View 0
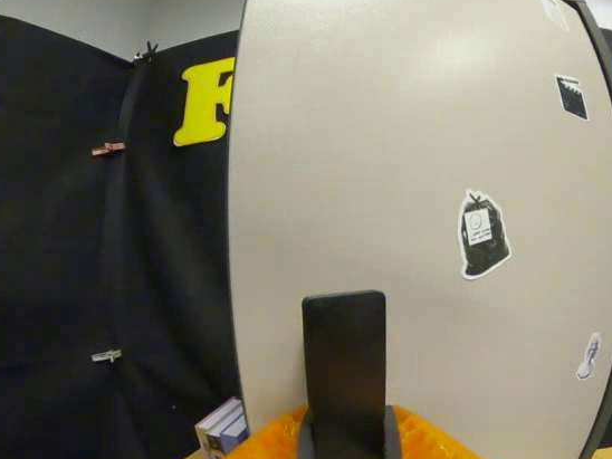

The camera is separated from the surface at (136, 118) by 0.980 metres.
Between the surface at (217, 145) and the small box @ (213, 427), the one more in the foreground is the small box @ (213, 427).
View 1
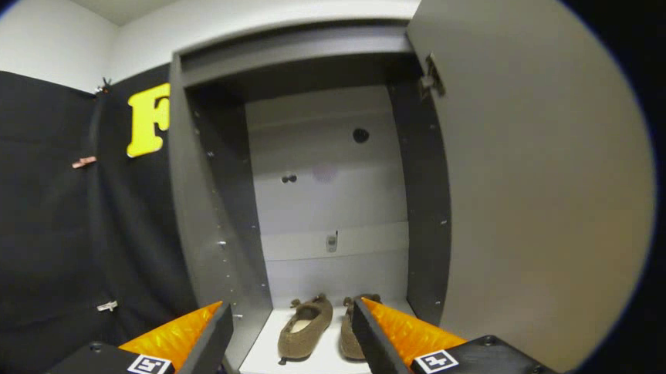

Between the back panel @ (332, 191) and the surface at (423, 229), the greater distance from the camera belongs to the back panel @ (332, 191).
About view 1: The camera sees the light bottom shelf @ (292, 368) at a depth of 0.310 metres.
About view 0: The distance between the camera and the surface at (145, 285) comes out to 0.918 metres.
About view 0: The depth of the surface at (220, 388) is 0.868 metres.
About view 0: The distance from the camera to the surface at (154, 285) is 0.914 metres.
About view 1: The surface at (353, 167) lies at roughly 0.549 metres from the camera.
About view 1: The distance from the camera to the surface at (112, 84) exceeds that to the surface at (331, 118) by 0.125 metres.
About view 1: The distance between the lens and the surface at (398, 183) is 0.548 metres.
